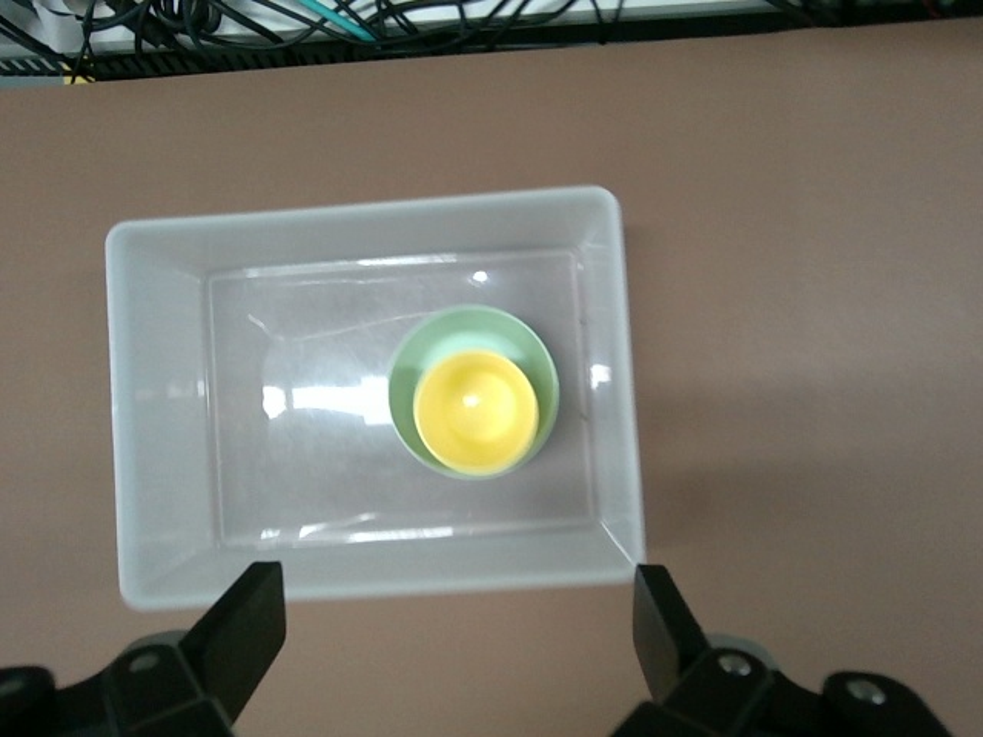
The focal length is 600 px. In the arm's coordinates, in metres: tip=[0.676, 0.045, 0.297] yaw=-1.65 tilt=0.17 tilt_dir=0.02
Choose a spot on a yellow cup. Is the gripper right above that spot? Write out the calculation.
Yellow cup: at (476, 407)
Spot straight below the gripper: (491, 488)
Error right in the image ~ -0.006 m
Error up in the image ~ 0.060 m
Image right, in the arm's axes = (cos(yaw), sin(yaw)) = (cos(-1.65), sin(-1.65)) = (-0.079, -0.997)
Image up, in the arm's axes = (-sin(yaw), cos(yaw)) = (0.997, -0.079)
Move = error right * image right + error up * image up = -0.006 * (-0.079, -0.997) + 0.060 * (0.997, -0.079) = (0.060, 0.001) m
Target = tip + move = (0.676, 0.045) + (0.060, 0.001) = (0.736, 0.046) m
Distance to move = sqrt(0.060**2 + 0.001**2) = 0.060 m
Lined up (within 0.02 m)? 0.060 >= 0.02, so no
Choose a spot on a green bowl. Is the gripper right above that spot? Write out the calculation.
Green bowl: at (452, 330)
Spot straight below the gripper: (491, 488)
Error right in the image ~ -0.025 m
Error up in the image ~ 0.117 m
Image right, in the arm's axes = (cos(yaw), sin(yaw)) = (cos(-1.65), sin(-1.65)) = (-0.079, -0.997)
Image up, in the arm's axes = (-sin(yaw), cos(yaw)) = (0.997, -0.079)
Move = error right * image right + error up * image up = -0.025 * (-0.079, -0.997) + 0.117 * (0.997, -0.079) = (0.119, 0.016) m
Target = tip + move = (0.676, 0.045) + (0.119, 0.016) = (0.795, 0.061) m
Distance to move = sqrt(0.119**2 + 0.016**2) = 0.120 m
Lined up (within 0.02 m)? 0.120 >= 0.02, so no
